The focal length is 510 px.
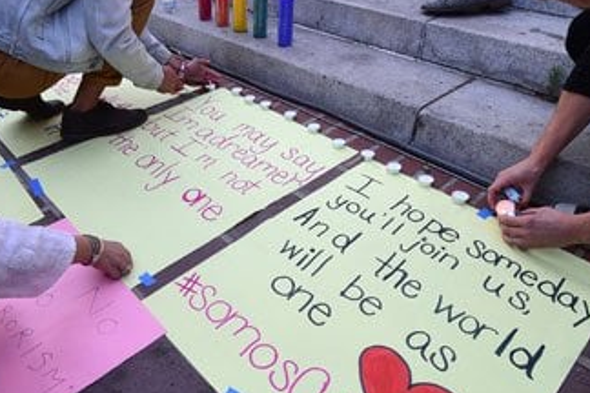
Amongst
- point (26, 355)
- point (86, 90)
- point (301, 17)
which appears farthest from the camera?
point (301, 17)

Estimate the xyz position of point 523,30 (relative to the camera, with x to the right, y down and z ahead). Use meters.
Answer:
(0.96, -0.71, 2.27)

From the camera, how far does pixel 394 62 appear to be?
2461 millimetres

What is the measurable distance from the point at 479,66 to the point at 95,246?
180cm

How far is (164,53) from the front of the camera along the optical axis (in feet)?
7.71

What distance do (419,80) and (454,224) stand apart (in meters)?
0.84

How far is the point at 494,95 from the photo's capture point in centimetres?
217

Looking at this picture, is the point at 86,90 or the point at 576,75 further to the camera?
the point at 86,90

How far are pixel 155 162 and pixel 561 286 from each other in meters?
1.42

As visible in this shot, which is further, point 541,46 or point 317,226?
point 541,46

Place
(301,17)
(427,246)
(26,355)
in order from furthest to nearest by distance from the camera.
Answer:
(301,17)
(427,246)
(26,355)

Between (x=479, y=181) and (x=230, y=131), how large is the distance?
1.00m

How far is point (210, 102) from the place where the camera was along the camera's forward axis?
239 cm

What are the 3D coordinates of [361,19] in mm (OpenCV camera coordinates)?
(321, -905, 2617)

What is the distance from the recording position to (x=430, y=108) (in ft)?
6.75

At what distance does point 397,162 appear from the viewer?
1979mm

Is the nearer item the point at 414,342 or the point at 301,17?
the point at 414,342

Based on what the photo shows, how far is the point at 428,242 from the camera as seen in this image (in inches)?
63.5

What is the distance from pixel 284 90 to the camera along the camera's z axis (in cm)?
250

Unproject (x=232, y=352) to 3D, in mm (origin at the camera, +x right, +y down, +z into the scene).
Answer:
(-163, 386, 1254)

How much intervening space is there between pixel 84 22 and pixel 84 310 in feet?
3.59

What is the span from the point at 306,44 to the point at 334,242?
4.62ft

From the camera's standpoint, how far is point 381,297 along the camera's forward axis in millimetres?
1419
